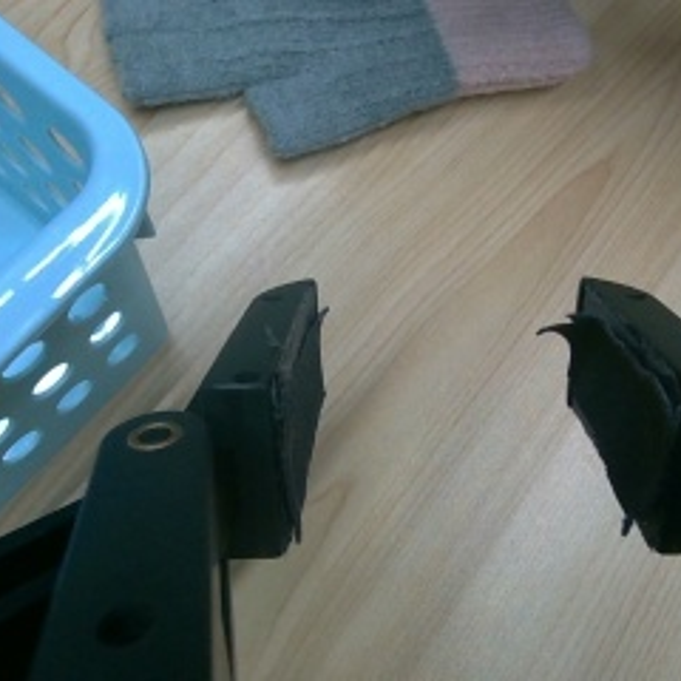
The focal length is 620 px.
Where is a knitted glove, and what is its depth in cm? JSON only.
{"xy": [341, 63], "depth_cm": 20.4}
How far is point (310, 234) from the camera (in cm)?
18.9
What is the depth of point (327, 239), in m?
0.19
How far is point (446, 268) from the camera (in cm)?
19.3
